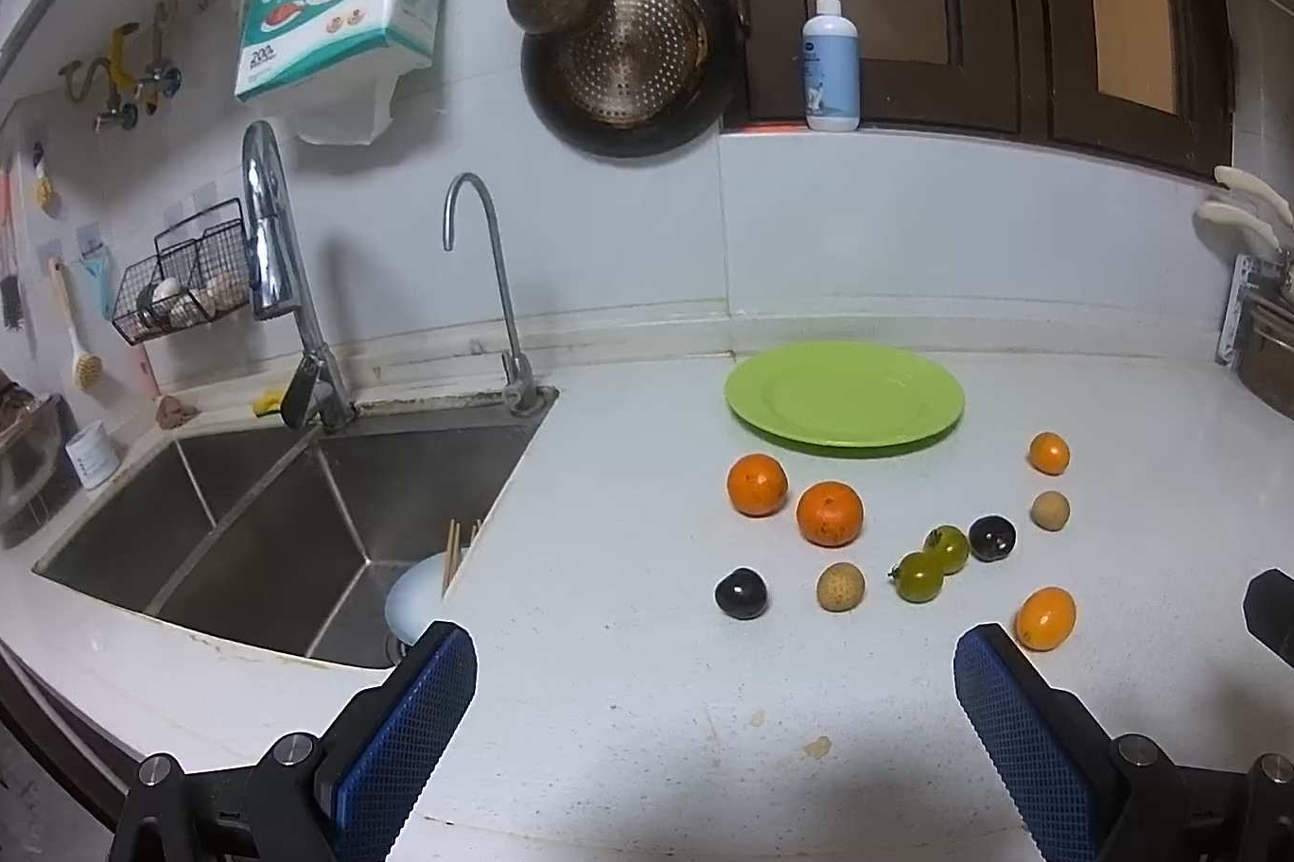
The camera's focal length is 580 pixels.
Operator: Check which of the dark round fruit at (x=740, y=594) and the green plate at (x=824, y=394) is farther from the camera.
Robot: the green plate
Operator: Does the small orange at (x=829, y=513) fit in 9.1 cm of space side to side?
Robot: yes
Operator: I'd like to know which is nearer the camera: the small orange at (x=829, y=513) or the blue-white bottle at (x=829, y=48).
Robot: the small orange
